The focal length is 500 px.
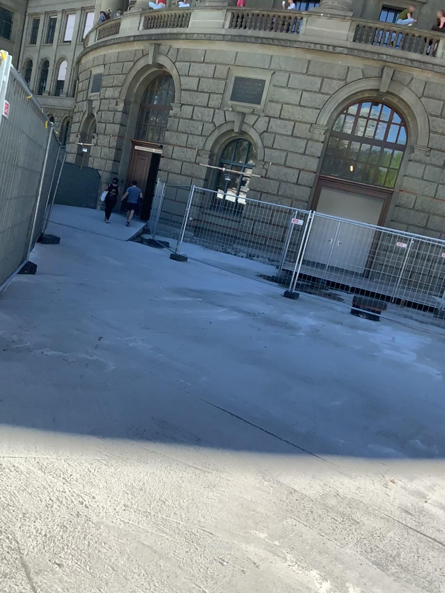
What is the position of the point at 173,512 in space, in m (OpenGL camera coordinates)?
(-0.23, -0.99, -2.26)

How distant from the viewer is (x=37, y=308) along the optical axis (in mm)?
4887

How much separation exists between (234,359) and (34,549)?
3.26 metres

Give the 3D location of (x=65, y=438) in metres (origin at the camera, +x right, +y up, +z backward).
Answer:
(-0.85, -0.76, -2.65)

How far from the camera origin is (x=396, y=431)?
4031mm

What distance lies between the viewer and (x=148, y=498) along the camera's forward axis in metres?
2.32

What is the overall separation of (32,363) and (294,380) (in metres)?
2.41

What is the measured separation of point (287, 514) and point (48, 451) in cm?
123

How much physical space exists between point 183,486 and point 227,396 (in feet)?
4.74

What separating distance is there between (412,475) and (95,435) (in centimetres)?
206

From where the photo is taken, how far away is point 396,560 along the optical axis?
2.32 m

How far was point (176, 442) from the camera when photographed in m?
2.93

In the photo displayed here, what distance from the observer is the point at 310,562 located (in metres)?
2.16

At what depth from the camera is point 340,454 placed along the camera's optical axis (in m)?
3.34

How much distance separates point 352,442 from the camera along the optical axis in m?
3.58

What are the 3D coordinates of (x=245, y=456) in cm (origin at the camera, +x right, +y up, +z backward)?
(13, -97, -297)

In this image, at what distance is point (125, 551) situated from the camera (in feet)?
6.36
